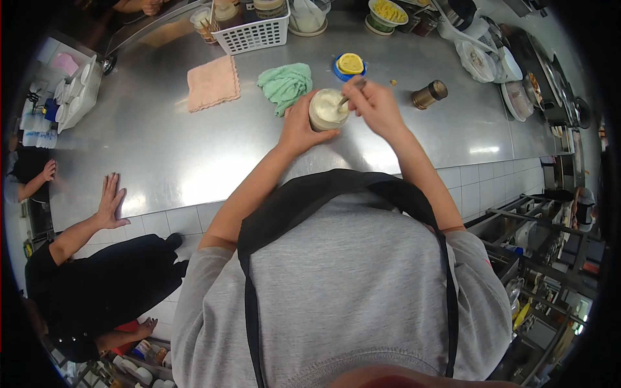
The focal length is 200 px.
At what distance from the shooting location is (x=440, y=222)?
0.251 meters

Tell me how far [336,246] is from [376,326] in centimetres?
8.1

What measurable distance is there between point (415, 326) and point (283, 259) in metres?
0.128

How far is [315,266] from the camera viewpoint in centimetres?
16.2

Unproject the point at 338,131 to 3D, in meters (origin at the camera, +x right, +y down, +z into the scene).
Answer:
(0.053, -0.125, 0.362)

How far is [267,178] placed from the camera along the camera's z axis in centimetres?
33.9

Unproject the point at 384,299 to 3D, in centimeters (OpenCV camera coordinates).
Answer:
(6.2, 8.5, 14.1)

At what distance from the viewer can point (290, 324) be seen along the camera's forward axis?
0.132 meters

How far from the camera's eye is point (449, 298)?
12.7 cm

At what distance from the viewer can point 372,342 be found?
119mm

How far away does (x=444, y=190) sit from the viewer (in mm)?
268

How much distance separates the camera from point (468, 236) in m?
0.227

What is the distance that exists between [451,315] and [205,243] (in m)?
0.329

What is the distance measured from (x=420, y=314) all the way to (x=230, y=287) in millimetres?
164

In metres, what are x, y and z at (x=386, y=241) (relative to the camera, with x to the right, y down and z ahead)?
(0.071, 0.041, 0.173)

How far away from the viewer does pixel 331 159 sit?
0.413 meters
